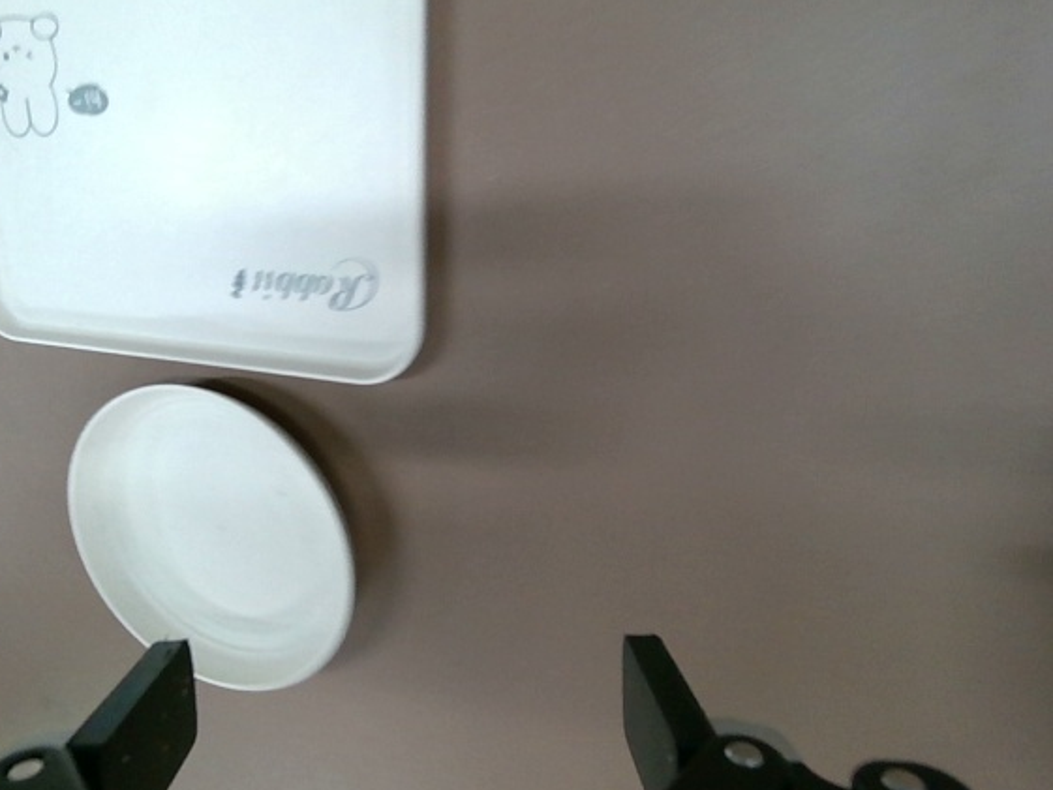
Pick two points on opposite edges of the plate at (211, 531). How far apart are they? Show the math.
True span ≈ 20.1 cm
Edges: (106, 404), (316, 671)
Span in pixels = √((316 - 106)² + (671 - 404)²) = 340 px
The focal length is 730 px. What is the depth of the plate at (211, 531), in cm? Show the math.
Distance from the camera = focal length · true span / span in pixels = 730 · 20.1 / 340 = 43.2 cm
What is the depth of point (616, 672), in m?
0.392
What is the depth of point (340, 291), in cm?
37.6
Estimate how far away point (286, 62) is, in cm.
35.3
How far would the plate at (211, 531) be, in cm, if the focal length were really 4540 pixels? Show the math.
Distance from the camera = focal length · true span / span in pixels = 4540 · 20.1 / 340 = 268.4 cm
